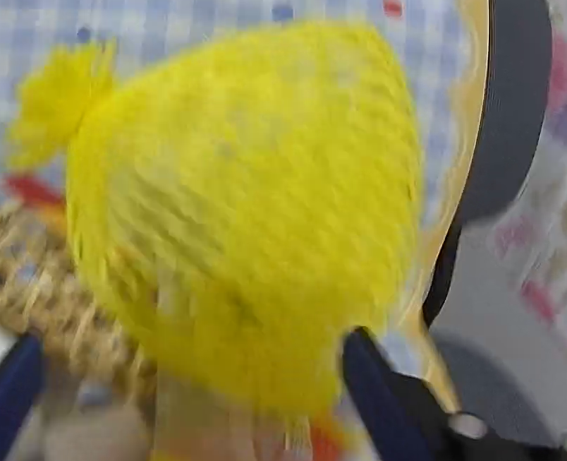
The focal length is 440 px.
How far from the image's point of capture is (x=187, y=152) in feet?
0.47

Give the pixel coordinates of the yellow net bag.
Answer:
(241, 207)

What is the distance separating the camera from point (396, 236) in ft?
0.56

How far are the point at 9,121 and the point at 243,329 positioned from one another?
220 millimetres

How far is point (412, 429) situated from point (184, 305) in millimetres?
98

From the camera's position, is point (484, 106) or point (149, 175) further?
point (484, 106)

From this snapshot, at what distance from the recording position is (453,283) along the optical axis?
0.67 metres

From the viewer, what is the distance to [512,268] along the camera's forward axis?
1.814ft

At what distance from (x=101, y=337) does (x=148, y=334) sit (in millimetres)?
58

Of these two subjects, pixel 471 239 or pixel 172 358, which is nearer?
pixel 172 358

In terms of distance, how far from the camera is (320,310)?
16.5 cm

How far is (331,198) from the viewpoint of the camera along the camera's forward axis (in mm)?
158

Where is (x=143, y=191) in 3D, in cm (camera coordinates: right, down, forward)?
(-4.7, -1.3, 14.1)

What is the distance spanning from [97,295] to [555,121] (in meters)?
0.56

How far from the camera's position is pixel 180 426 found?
6.15 inches

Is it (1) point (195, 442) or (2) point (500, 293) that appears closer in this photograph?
(1) point (195, 442)

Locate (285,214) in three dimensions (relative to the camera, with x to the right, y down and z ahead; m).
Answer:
(0.001, -0.005, 0.153)

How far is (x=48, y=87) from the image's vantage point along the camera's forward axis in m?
0.13
